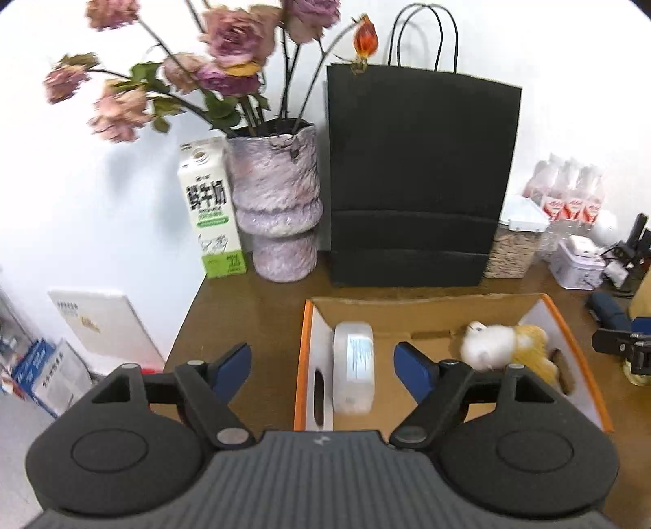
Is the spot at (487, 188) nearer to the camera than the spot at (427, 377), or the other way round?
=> The spot at (427, 377)
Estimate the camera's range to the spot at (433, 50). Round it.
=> Approx. 34 centimetres
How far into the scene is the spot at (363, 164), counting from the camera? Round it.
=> Approx. 37 centimetres
